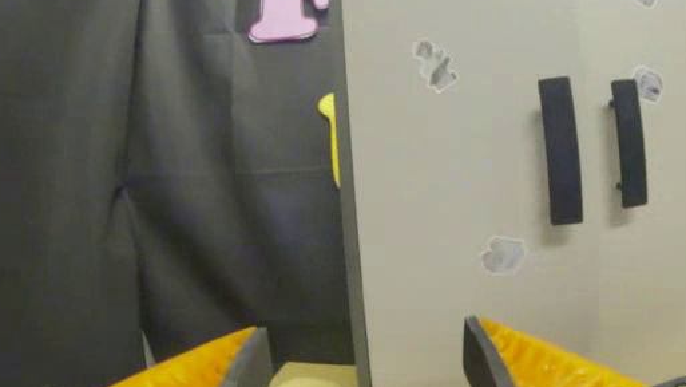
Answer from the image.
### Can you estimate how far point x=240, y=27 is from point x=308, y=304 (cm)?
~83.7 centimetres

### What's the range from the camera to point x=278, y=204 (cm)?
~101.4 centimetres

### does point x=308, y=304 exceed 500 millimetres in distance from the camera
Yes

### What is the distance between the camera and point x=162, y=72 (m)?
~1.029 metres

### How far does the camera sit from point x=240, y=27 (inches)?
~40.8 inches

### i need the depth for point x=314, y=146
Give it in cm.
~100.5 centimetres

